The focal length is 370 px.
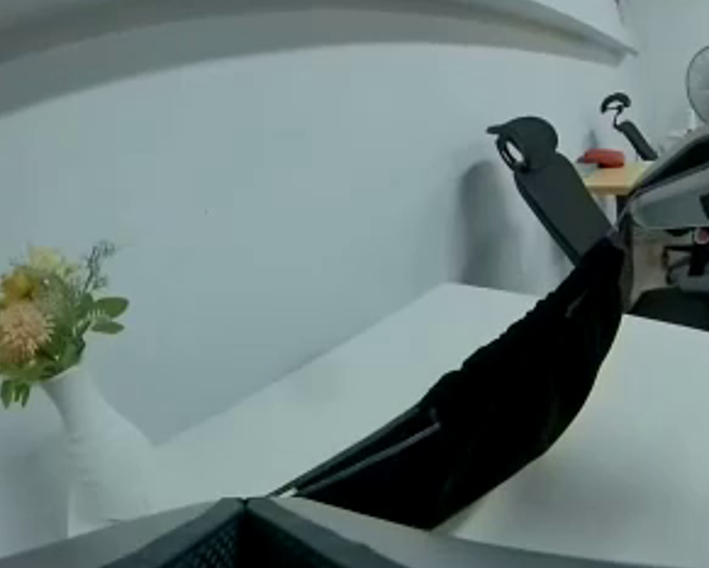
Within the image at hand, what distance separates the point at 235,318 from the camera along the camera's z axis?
0.721 metres

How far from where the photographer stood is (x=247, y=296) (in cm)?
73.5

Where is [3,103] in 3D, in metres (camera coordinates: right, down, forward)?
(-0.533, -0.321, 0.393)

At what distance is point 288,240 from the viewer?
79.3 cm

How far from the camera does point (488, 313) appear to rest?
647 millimetres

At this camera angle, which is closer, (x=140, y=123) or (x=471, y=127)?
(x=140, y=123)

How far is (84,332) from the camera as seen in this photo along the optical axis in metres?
0.292

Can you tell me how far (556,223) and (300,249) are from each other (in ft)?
2.175

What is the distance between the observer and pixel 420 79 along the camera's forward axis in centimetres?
105.6

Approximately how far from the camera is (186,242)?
63.6 centimetres

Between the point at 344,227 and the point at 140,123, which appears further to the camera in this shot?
the point at 344,227

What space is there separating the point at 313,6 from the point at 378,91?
0.266 m

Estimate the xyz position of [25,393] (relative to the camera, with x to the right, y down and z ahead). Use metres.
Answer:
(-0.316, 0.106, 0.255)

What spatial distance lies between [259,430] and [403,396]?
0.652ft

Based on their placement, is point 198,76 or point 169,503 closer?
point 169,503

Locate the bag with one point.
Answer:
(505,408)

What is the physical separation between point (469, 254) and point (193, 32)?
1.028 m

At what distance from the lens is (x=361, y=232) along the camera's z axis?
93.6 cm
